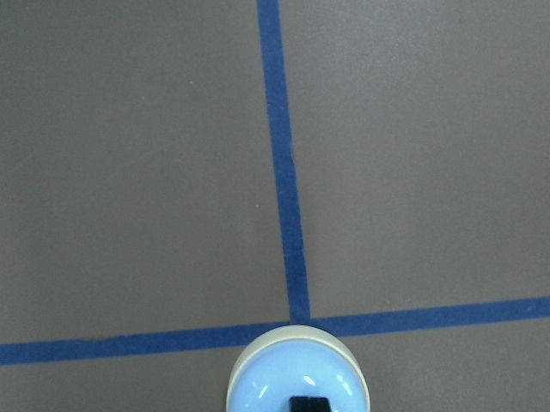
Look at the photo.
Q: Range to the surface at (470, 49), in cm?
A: Approx. 18.5 centimetres
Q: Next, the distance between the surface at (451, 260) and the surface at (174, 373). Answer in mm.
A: Approx. 141 millimetres
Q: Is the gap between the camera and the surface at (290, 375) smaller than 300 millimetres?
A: Yes
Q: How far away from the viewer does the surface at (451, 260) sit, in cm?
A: Approx. 18.6 centimetres
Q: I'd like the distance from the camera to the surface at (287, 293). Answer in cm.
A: Approx. 18.6 centimetres
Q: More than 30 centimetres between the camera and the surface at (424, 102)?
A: No
